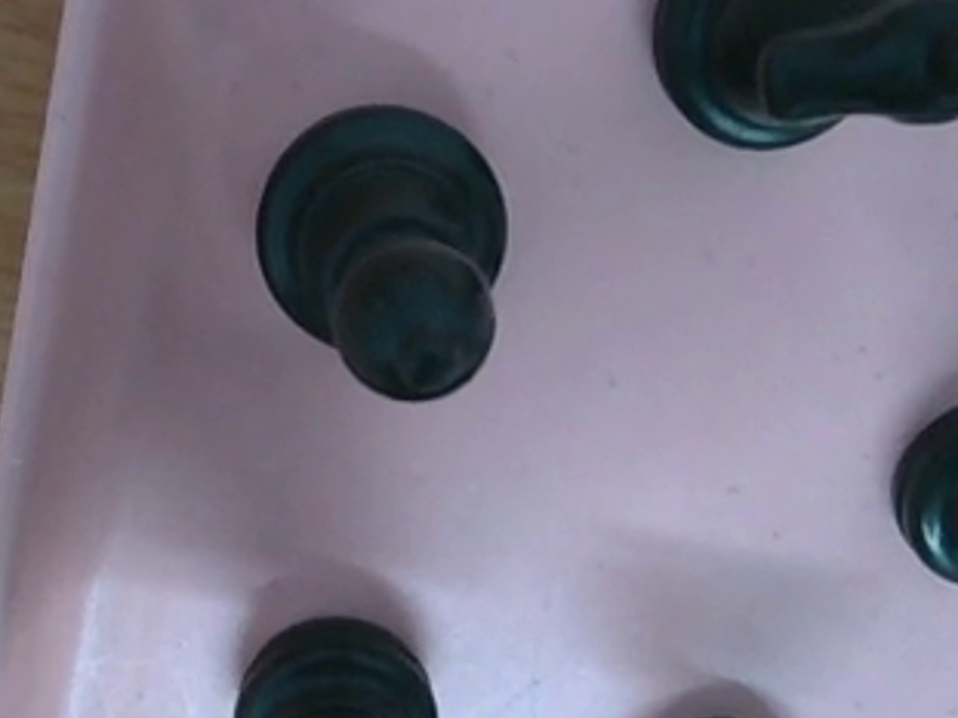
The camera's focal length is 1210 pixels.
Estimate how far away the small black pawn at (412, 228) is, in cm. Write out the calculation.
Real size ≈ 1.9 cm
Endpoints: (310, 331), (483, 159)
Apparent size = √((483 - 310)² + (331 - 159)²) = 244 px
Distance = focal length · real size / apparent size = 1210 · 1.9 / 244 = 9.4 cm
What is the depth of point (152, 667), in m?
0.12
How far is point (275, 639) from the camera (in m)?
0.11
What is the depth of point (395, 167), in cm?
9.0
